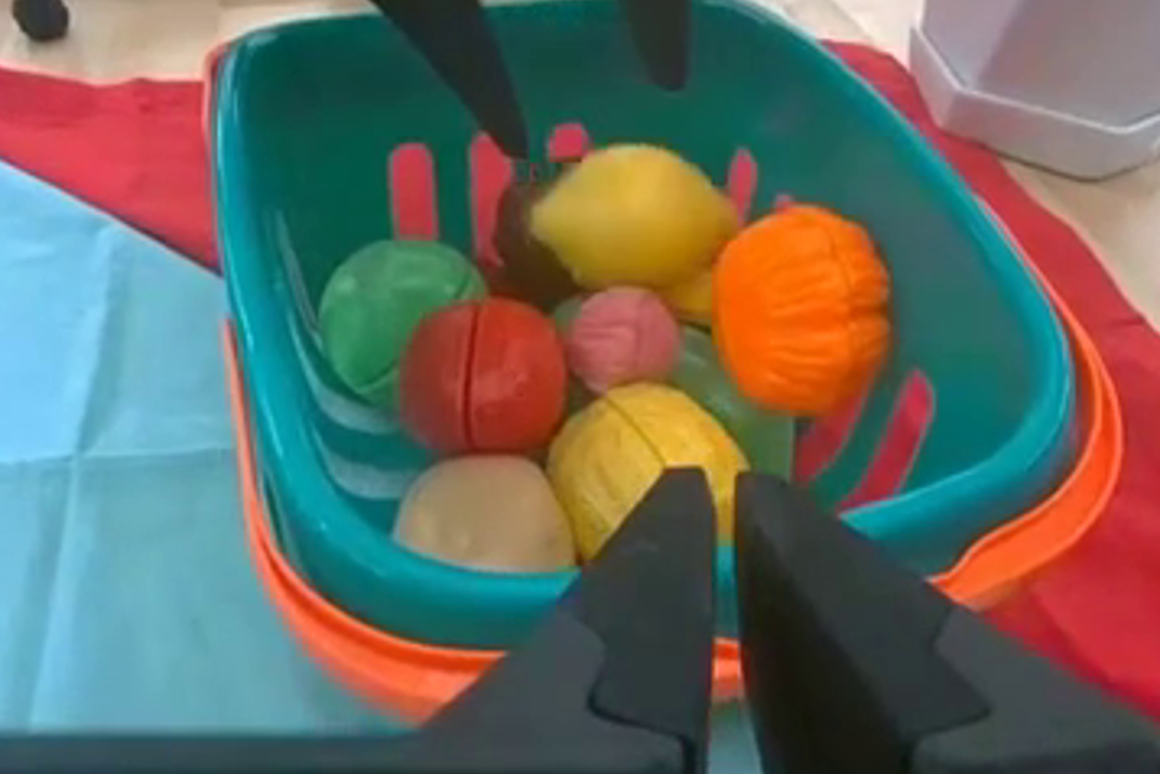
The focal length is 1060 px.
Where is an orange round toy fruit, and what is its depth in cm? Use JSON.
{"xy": [804, 336], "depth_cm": 25.9}
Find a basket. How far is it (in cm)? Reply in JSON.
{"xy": [355, 160], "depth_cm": 32.9}
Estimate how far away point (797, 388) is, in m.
0.267
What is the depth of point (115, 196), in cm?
38.1
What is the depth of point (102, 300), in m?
0.341
